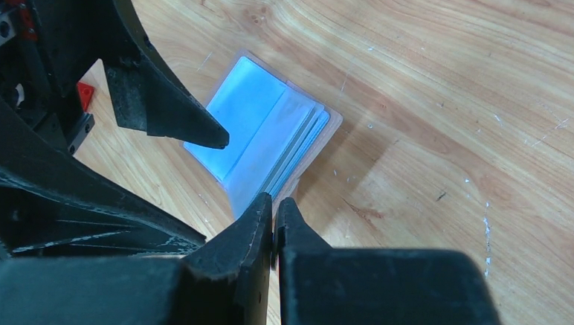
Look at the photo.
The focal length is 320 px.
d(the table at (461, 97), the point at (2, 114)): 9 inches
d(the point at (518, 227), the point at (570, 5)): 5 inches
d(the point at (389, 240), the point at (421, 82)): 4 inches
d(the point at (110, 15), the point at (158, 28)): 8 inches
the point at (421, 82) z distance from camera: 8 inches
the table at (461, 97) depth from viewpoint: 8 inches
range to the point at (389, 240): 8 inches
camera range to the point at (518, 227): 7 inches
